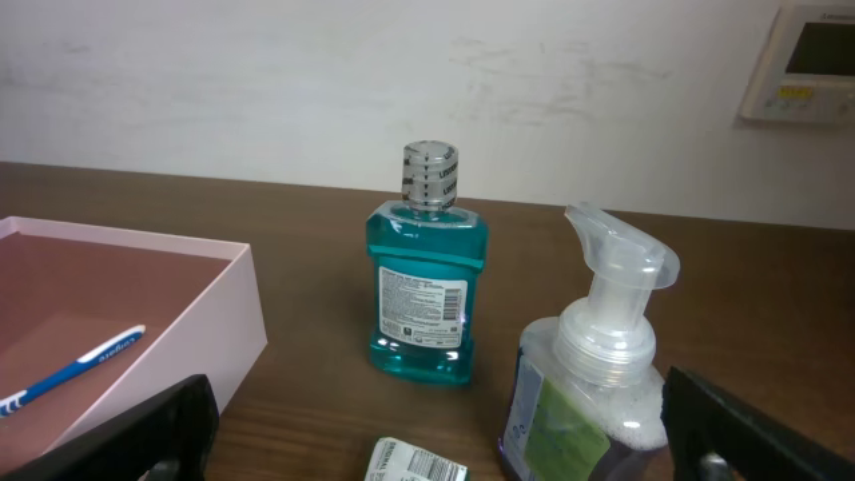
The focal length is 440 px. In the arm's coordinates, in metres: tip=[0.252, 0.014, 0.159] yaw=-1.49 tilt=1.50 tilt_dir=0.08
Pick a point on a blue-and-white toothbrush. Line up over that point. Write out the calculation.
Blue-and-white toothbrush: pixel (116, 345)
Where the gripper would land: below the picture
Error right in the picture ≈ -0.229 m
Error up in the picture ≈ 0.183 m
Picture right, in the arm's axes = (cos(yaw), sin(yaw)) = (cos(-1.49), sin(-1.49)) = (0.081, -0.997)
Picture up, in the arm's axes = (-sin(yaw), cos(yaw)) = (0.997, 0.081)
Move = error right × picture right + error up × picture up = -0.229 × (0.081, -0.997) + 0.183 × (0.997, 0.081) = (0.164, 0.243) m
Target = tip + move = (0.252, 0.014) + (0.164, 0.243) = (0.416, 0.257) m
Length of the move = √(0.164² + 0.243²) = 0.293 m
Lined up to begin with (within 0.02 m)? 0.293 ≥ 0.02, so no
